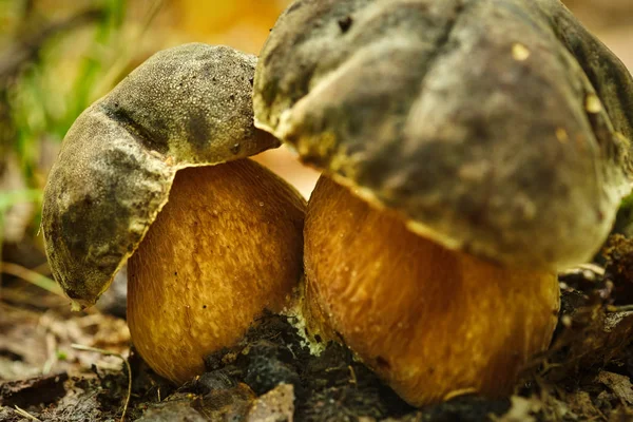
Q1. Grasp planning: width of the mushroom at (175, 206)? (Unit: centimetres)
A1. Probably around 6.5 centimetres.

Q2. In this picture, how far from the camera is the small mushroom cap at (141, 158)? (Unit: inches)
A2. Roughly 8.0 inches.

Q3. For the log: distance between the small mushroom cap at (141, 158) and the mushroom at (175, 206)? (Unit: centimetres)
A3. Close to 2.3 centimetres.

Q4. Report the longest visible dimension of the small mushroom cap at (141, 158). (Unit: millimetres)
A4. 68 millimetres.

